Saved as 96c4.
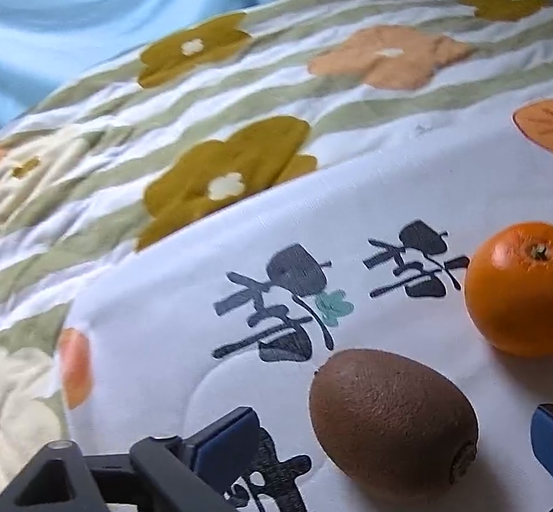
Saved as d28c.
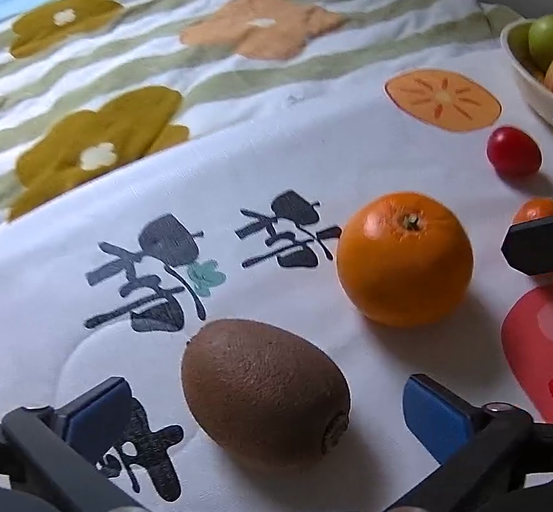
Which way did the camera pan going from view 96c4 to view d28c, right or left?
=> Right.
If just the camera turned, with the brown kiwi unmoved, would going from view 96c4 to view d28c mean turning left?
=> No.
